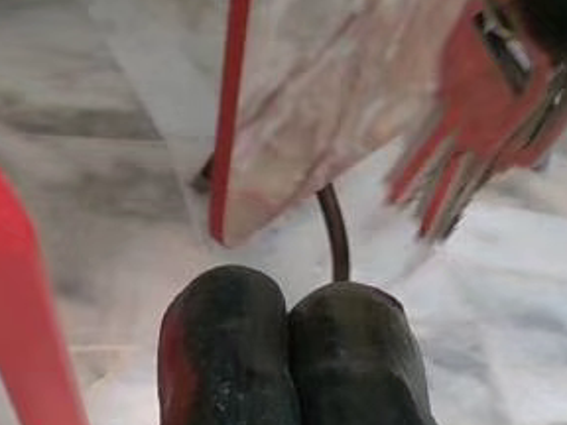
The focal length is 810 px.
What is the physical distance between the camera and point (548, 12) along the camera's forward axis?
0.401 feet

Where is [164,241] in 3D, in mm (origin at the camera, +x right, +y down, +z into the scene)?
(-154, 37, 1032)

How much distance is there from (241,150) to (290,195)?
0.402 ft

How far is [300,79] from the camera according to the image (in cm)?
64.1

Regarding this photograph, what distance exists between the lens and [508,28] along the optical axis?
0.130m

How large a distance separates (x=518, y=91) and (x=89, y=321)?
847mm

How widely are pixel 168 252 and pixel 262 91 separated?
1.488ft

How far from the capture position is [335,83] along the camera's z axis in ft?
2.264

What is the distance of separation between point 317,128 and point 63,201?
469mm

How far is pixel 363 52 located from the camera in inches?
27.43

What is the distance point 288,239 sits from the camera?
42.03 inches

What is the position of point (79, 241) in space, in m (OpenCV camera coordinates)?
(-0.259, 0.036, 1.010)

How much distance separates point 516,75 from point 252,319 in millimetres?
75

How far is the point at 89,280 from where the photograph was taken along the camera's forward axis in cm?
96.9

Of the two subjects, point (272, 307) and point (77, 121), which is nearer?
point (272, 307)

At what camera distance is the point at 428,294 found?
104.2 cm

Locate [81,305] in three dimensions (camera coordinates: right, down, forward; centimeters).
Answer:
(-24.1, 11.1, 94.2)

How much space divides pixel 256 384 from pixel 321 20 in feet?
1.870

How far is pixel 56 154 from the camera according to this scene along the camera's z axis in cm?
111.3
